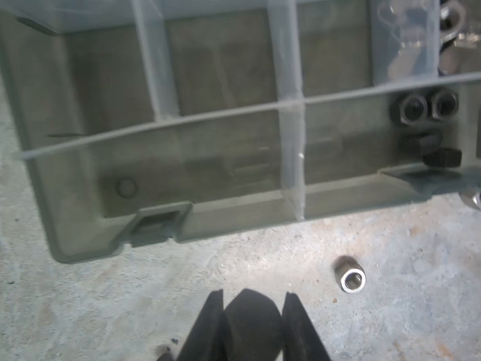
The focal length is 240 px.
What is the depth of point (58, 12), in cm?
13.5
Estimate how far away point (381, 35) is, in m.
0.167
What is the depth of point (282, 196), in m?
0.188
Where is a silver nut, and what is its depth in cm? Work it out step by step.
Pixel: (349, 274)
Opposite edges: (336, 279), (363, 270)
Size in pixels = sqrt((363 - 336)**2 + (279 - 270)**2) = 28 px
Physical size ~ 2.3 cm
Distance from the camera = focal length * physical size / size in pixels = 240 * 2.3 / 28 = 19.7 cm
